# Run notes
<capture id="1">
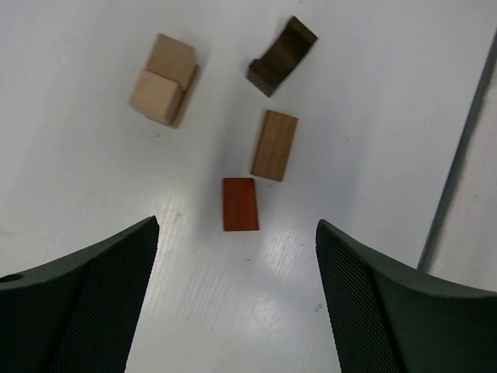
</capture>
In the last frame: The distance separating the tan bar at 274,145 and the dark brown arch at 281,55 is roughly 80 mm.
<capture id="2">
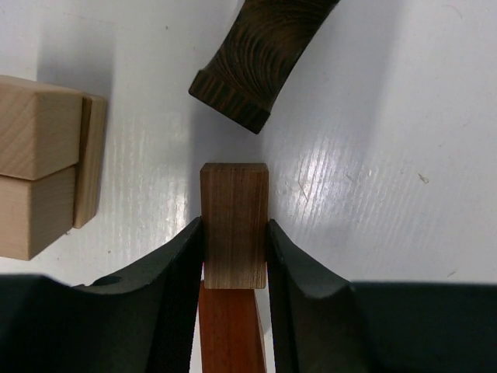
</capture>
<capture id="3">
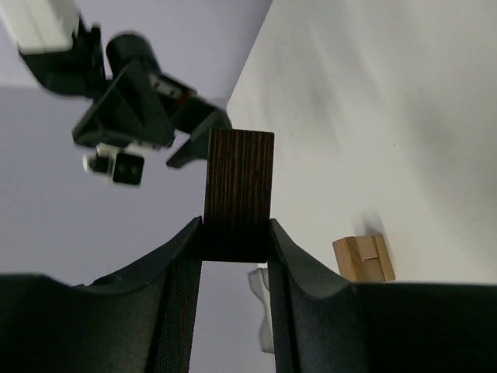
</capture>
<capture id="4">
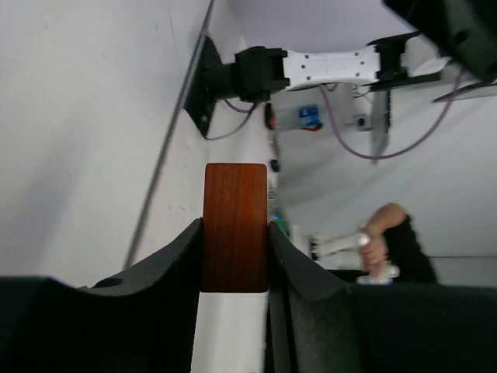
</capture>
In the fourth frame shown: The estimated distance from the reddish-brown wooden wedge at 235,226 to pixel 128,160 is 268 mm.
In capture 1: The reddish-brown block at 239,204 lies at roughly 262 mm from the camera.
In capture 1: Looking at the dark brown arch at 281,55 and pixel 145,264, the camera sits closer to pixel 145,264.
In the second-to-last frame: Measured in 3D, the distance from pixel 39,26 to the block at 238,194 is 282 mm.
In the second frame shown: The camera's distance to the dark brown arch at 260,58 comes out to 113 mm.
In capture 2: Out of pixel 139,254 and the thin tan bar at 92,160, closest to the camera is the thin tan bar at 92,160.
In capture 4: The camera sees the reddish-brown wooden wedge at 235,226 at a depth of 137 mm.
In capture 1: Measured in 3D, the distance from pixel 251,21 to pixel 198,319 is 283 mm.
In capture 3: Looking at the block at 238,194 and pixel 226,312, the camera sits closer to the block at 238,194.
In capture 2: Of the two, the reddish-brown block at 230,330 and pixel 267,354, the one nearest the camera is the reddish-brown block at 230,330.
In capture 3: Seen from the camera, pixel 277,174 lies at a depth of 661 mm.
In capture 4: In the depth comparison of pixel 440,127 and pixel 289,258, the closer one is pixel 289,258.
